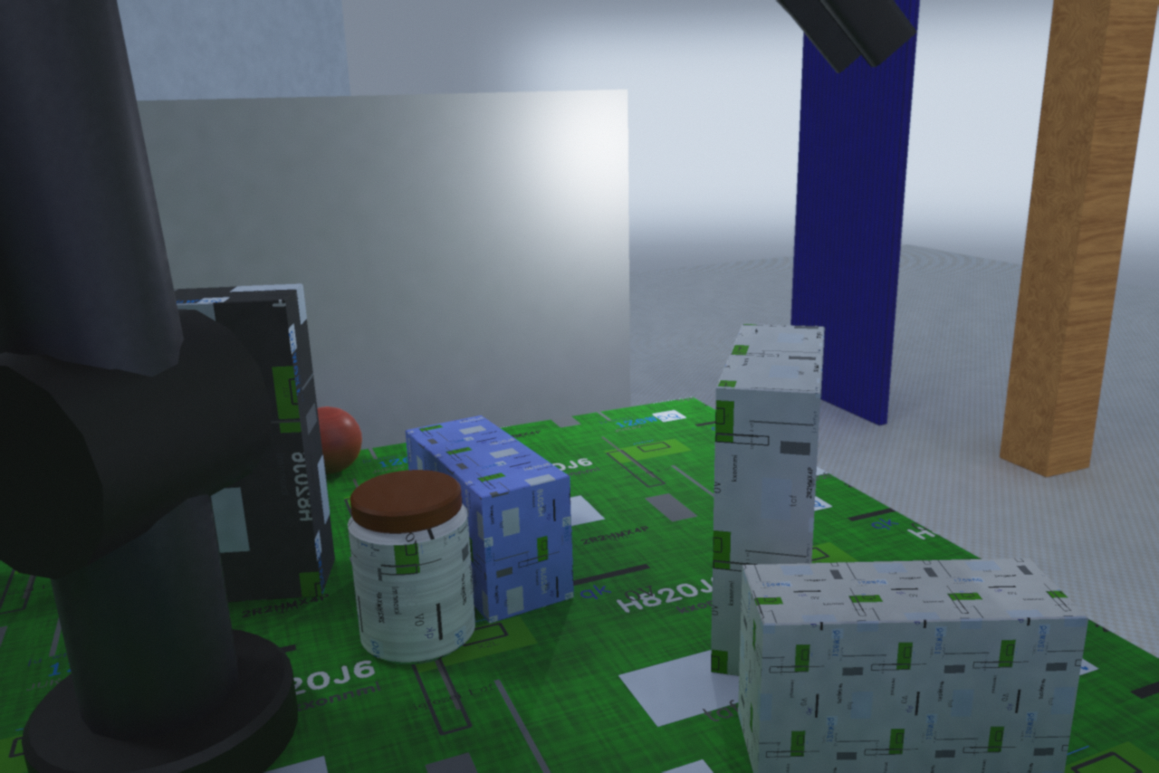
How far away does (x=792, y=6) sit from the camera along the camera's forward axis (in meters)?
0.32

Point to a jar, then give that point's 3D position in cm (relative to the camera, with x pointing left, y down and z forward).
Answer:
(411,566), at (10.4, 11.2, 56.7)

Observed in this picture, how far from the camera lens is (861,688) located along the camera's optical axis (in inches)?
18.12

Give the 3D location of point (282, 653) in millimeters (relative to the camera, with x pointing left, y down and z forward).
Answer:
(179, 161, 551)

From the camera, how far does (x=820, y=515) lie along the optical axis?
78.9 centimetres

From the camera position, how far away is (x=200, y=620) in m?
0.48

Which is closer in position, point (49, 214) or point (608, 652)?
point (49, 214)

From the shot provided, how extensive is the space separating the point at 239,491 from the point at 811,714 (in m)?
0.41

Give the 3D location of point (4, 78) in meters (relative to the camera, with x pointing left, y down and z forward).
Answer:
(0.241, -0.129, 0.383)

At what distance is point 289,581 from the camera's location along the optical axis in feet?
2.21

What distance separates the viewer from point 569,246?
121.8 centimetres

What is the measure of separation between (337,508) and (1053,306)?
7.179 ft

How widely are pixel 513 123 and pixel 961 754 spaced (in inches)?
35.25

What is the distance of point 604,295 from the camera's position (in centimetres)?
125.6

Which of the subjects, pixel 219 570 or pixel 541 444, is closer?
pixel 219 570

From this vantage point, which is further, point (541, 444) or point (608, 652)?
point (541, 444)

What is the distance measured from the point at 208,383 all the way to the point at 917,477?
2380 mm

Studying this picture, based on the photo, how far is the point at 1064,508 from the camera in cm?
233.0
